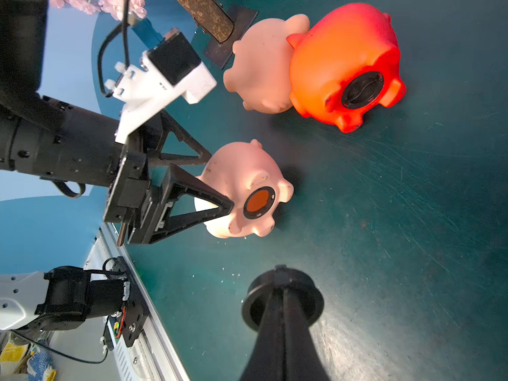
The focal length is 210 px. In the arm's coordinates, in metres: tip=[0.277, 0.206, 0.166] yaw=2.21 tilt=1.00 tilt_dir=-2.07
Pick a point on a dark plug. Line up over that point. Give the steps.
Dark plug: at (256, 307)
Spot straight below the gripper: (363, 291)
Offset right in the image ≈ -0.011 m
Offset up in the image ≈ -0.002 m
Image right, in the arm's axes = (cos(yaw), sin(yaw)) = (cos(2.21), sin(2.21)) = (-0.597, 0.803)
Image up, in the arm's axes = (-sin(yaw), cos(yaw)) = (-0.803, -0.597)
Move = offset right × image right + offset up × image up = -0.011 × (-0.597, 0.803) + (-0.002) × (-0.803, -0.597) = (0.008, -0.008) m
New position = tip + move = (0.277, 0.206) + (0.008, -0.008) = (0.285, 0.198) m
Distance to move = √(0.008² + (-0.008)²) = 0.011 m
Lined up to begin with (within 0.02 m)? 0.011 < 0.02, so yes
